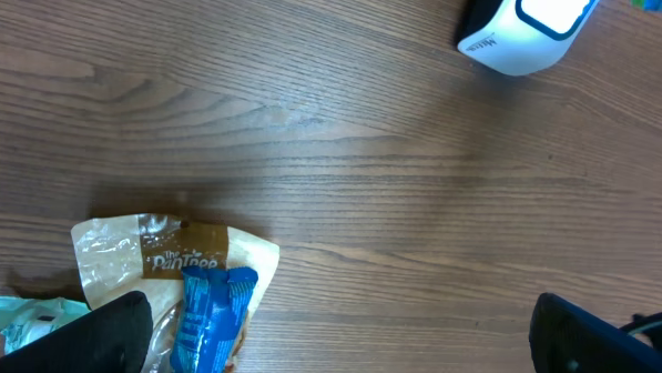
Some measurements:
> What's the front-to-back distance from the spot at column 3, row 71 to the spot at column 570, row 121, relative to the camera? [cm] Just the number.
16.8
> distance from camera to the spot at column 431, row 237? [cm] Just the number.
39.6
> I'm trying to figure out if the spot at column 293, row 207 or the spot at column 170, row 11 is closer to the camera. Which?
spot at column 170, row 11
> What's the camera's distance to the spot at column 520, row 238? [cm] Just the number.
43.5
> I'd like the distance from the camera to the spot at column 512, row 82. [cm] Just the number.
39.4
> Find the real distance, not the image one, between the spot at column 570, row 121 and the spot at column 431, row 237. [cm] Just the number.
22.6
